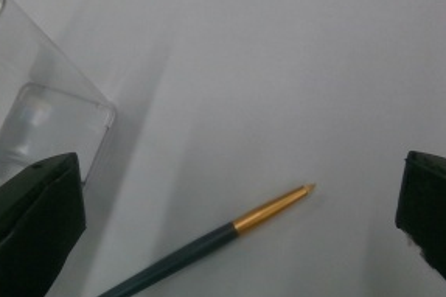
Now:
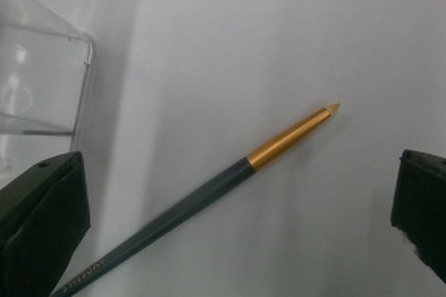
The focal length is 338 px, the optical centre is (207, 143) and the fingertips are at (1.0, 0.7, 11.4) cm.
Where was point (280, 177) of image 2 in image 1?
[263, 242]
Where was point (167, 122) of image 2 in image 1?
[166, 184]
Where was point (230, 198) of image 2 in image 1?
[214, 258]
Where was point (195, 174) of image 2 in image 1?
[185, 233]
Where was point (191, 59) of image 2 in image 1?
[195, 133]
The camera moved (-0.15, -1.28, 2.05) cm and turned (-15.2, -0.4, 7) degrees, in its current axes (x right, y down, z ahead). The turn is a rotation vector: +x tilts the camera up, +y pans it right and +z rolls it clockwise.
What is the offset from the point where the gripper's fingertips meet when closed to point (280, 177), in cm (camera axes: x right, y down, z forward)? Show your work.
Match in image 1: (263, 242)
Lens distortion: small
With the camera's turn undone = (263, 242) rotated by (15.2, 0.4, -7) degrees = (269, 143)
Shift in y = 143 - 177 = -34 px
Pixels from centre = 143 - 143 = 0 px
Depth = (focal length * move down - pixels from centre * move ahead) / shift = (338 * (-1.28) - 0 * 2.05) / (-34) = (-432.64 - 0) / (-34) = -432.64 / (-34) = 12.7 cm
Right of the camera = (x - centre x) * depth / focal length = (280 - 207) * 12.7 / 338 = 2.7 cm
Down from the camera = (y - centre y) * depth / focal length = (177 - 143) * 12.7 / 338 = 1.3 cm
Offset = (right, down, depth) - fingertips = (2.7, 1.3, 12.7) - (1.0, 0.7, 11.4) = (1.7, 0.6, 1.3) cm
Is that point where the fingertips would close? maybe
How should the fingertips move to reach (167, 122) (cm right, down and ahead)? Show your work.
Match in image 1: (166, 184)
Lens distortion: small
With the camera's turn undone = (166, 184) rotated by (15.2, 0.4, -7) degrees = (168, 99)
Shift in y = 99 - 122 = -23 px
Pixels from centre = 99 - 143 = -44 px
Depth = (focal length * move down - pixels from centre * move ahead) / shift = (338 * (-1.28) - (-44) * 2.05) / (-23) = (-432.64 - (-90.2)) / (-23) = -342.44 / (-23) = 14.9 cm
Right of the camera = (x - centre x) * depth / focal length = (167 - 207) * 14.9 / 338 = -1.8 cm
Down from the camera = (y - centre y) * depth / focal length = (122 - 143) * 14.9 / 338 = -0.9 cm
Offset = (right, down, depth) - fingertips = (-1.8, -0.9, 14.9) - (1.0, 0.7, 11.4) = (-2.8, -1.6, 3.5) cm
Is that point where the fingertips would close? no
